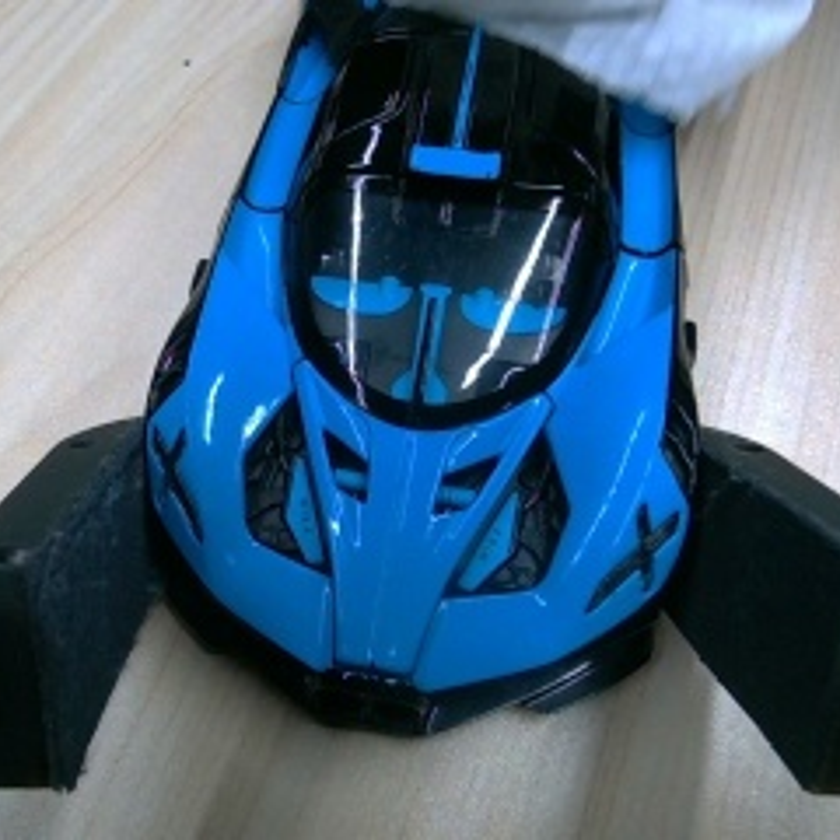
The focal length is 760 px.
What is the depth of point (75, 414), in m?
0.123
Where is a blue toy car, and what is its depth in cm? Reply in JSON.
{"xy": [421, 411], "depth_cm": 8.3}
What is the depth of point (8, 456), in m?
0.120
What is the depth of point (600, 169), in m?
0.091
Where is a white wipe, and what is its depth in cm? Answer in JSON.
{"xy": [666, 54], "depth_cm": 9.8}
